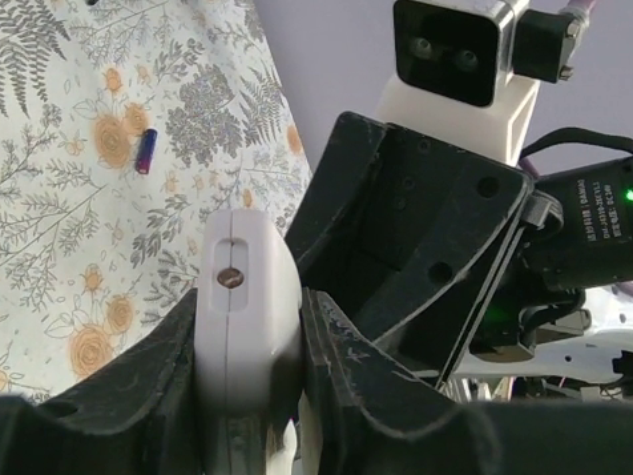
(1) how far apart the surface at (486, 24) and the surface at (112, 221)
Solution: ~338 millimetres
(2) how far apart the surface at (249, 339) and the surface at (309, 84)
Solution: ~737 millimetres
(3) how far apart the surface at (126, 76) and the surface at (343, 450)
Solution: ~479 millimetres
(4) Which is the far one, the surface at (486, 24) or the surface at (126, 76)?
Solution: the surface at (126, 76)
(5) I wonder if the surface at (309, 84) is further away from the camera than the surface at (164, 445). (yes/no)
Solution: yes
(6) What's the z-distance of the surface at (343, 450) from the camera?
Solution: ~73 millimetres
